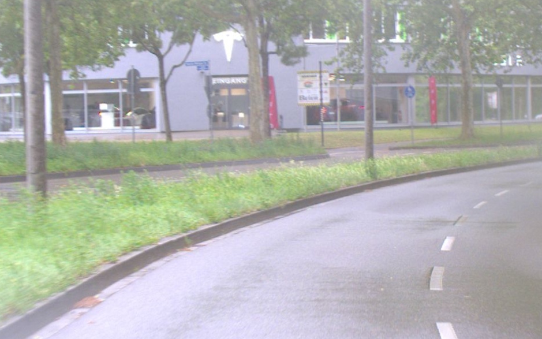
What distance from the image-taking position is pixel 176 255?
2199 centimetres

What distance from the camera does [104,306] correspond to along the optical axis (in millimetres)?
16458

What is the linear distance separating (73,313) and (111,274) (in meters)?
2.79

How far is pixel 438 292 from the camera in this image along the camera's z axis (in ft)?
60.8

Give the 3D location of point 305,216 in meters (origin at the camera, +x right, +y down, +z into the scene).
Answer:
(0.58, 0.78, 33.18)

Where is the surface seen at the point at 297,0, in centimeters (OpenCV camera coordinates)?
(95, -599, 7071)

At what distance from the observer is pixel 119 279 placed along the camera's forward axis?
18.0 m

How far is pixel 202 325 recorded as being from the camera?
49.9ft

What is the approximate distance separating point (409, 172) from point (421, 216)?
1523 cm

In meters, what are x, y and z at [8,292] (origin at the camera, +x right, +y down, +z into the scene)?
(-1.83, 0.85, 13.81)

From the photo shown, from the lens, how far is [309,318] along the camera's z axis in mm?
15935

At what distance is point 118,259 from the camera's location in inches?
748

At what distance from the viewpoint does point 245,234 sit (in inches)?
1080

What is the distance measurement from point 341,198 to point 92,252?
20.9m

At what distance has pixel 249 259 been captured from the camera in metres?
22.5
